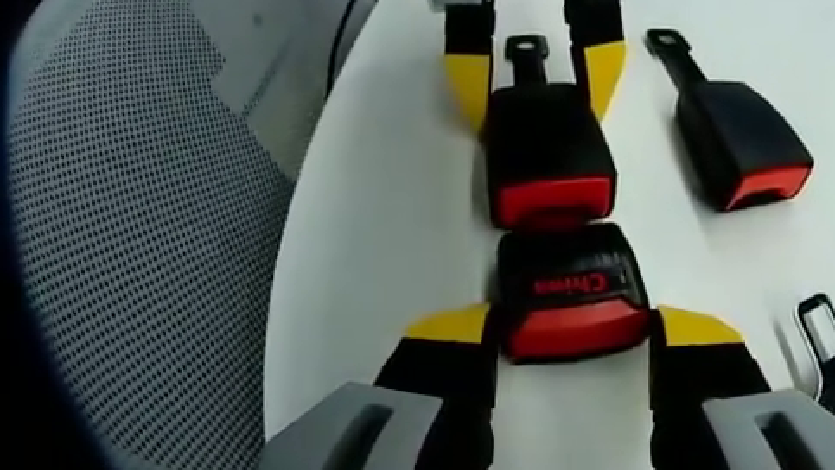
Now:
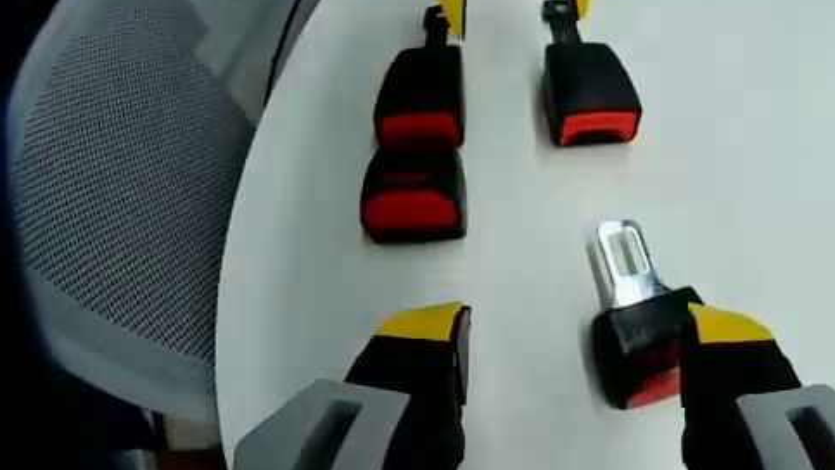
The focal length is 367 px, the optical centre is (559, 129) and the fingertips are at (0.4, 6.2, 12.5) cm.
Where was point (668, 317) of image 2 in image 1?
out of view
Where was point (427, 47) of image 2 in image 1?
[519, 87]
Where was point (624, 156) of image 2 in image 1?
[787, 215]
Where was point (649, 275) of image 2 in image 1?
out of view
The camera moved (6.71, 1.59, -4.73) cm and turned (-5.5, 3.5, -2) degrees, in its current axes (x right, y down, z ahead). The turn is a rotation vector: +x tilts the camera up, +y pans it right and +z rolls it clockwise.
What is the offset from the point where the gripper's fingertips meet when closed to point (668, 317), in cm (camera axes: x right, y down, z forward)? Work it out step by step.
Same point in image 1: out of view, so can't triangulate
Depth by eye ≈ 13.4 cm
Right of the camera ≈ 4.5 cm
Down from the camera ≈ 7.8 cm
From the fingertips = (right, down, depth) − fingertips = (4.5, 7.8, 13.4) − (0.4, 6.2, 12.5) = (4.1, 1.6, 0.9) cm
If I closed now, would that point be between the fingertips? maybe
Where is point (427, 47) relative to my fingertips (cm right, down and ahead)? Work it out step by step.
Same point in image 1: (519, 87)
Lens distortion: too large to triangulate
Depth by eye ≈ 22.8 cm
Right of the camera ≈ -8.7 cm
Down from the camera ≈ -5.4 cm
From the fingertips = (right, down, depth) − fingertips = (-8.7, -5.4, 22.8) − (0.4, 6.2, 12.5) = (-9.1, -11.6, 10.3) cm
If I closed now, would that point be between the fingertips? no
